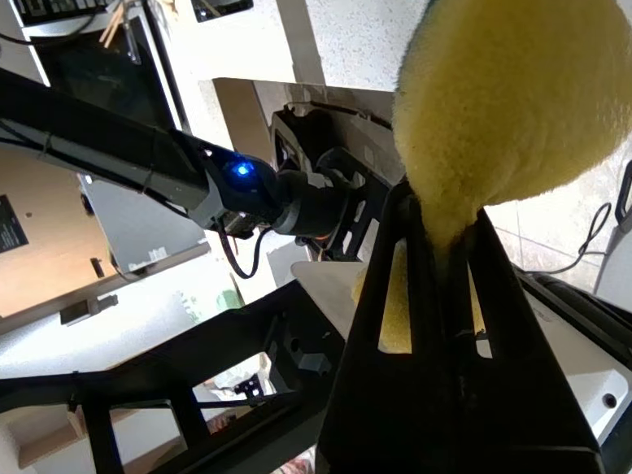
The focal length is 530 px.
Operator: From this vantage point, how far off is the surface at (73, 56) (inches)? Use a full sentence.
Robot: In camera coordinates, the surface at (73, 56) has a depth of 51.5 inches.
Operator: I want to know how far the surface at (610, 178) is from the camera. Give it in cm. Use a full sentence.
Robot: The distance between the lens and the surface at (610, 178) is 118.0 centimetres.
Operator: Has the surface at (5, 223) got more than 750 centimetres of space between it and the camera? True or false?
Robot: False.
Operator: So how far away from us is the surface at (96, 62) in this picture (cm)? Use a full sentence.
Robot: The surface at (96, 62) sits 133.7 centimetres from the camera.
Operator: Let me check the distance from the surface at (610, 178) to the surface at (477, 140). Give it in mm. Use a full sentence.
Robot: The surface at (610, 178) and the surface at (477, 140) sit about 1288 millimetres from each other.
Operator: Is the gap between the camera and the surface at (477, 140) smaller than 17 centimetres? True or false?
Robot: True.
